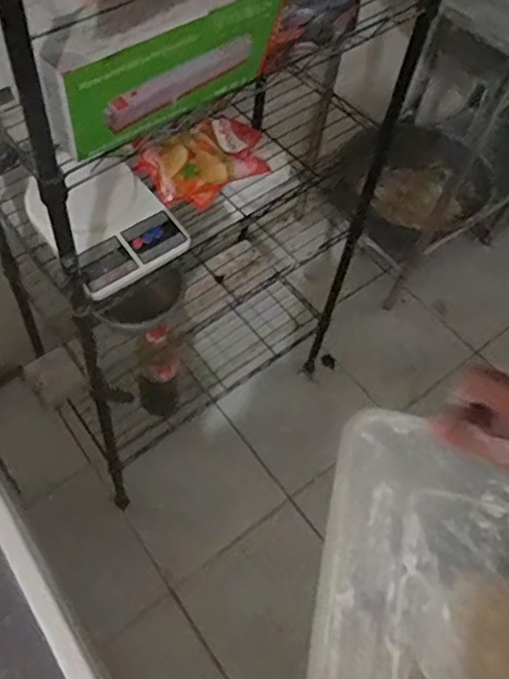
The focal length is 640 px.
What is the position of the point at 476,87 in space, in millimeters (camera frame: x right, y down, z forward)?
(558, -635, 1609)

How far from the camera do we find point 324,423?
150.9 centimetres

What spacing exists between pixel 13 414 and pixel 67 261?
2.392ft

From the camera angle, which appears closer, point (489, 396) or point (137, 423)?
point (489, 396)

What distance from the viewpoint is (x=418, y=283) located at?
1604 mm

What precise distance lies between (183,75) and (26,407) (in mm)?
888

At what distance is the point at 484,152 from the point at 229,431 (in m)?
0.95

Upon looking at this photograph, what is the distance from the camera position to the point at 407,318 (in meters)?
1.65

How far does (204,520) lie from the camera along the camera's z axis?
1.37 metres

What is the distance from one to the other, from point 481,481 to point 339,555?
0.426 ft

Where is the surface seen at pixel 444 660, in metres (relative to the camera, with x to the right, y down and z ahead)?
(0.126, 0.213, 0.480)

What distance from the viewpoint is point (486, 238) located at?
1.76 metres

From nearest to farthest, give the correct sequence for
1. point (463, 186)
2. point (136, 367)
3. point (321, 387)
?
point (136, 367) → point (321, 387) → point (463, 186)

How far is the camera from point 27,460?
127.1cm

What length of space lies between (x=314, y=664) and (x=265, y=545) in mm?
944

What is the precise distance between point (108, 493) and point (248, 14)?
39.11 inches

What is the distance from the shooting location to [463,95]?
5.394 ft

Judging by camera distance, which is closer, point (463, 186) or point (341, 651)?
point (341, 651)

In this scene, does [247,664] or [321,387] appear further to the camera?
[321,387]

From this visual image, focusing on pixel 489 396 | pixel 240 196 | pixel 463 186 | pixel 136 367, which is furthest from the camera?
pixel 463 186

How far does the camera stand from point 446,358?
1663 millimetres

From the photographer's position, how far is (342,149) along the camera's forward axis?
103.5 cm

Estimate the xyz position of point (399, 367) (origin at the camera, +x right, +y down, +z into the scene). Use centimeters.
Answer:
(36.3, 6.4, 169.1)
